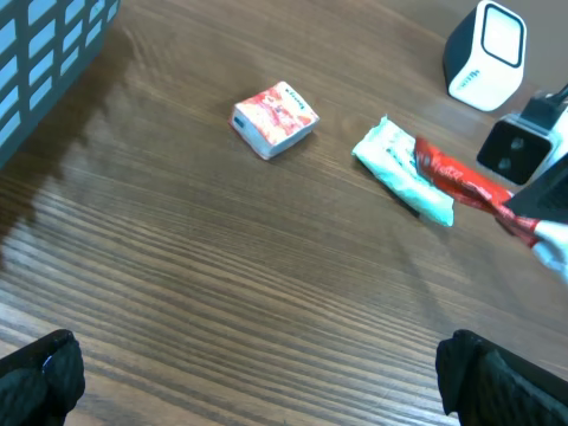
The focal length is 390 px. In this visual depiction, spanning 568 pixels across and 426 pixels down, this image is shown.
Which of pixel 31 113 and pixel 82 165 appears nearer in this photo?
pixel 31 113

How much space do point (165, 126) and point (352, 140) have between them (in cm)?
20.0

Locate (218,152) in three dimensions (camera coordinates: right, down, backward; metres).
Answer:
(-0.059, -0.055, -0.343)

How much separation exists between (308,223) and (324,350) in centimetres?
11.0

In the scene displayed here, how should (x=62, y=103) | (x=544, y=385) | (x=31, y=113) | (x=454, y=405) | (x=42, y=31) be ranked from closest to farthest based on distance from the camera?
(x=544, y=385) → (x=454, y=405) → (x=42, y=31) → (x=31, y=113) → (x=62, y=103)

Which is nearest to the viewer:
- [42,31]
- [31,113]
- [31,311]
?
[42,31]

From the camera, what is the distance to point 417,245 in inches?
15.25

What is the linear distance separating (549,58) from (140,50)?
0.658 meters

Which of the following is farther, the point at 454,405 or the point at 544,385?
the point at 454,405

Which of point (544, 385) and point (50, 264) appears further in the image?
point (50, 264)

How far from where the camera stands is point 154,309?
0.257 meters

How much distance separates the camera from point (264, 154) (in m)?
0.352

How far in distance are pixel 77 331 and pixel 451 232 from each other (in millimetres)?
363

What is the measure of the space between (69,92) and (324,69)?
0.286 meters

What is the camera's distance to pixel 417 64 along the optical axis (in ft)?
1.838

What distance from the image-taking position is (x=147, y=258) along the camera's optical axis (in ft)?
0.891

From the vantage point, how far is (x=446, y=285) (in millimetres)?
379

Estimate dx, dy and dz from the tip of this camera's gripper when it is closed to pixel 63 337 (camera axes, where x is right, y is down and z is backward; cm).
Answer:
(-4.5, -0.5, 1.0)

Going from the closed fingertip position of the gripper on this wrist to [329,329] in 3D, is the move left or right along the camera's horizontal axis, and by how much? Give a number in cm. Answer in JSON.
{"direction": "right", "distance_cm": 4.1}

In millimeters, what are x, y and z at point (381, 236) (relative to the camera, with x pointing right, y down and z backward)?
(93, 22, -374)

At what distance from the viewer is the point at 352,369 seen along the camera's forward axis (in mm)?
296

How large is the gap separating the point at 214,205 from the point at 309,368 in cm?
14.6

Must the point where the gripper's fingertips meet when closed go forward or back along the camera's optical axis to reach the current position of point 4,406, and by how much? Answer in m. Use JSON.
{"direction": "back", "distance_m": 0.029}

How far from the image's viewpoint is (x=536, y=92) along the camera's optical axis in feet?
2.239

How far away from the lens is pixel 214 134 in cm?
35.0

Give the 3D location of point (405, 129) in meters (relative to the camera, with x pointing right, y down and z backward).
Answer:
(0.147, -0.101, -0.472)

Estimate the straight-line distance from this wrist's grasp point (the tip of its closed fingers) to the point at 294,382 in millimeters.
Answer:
199
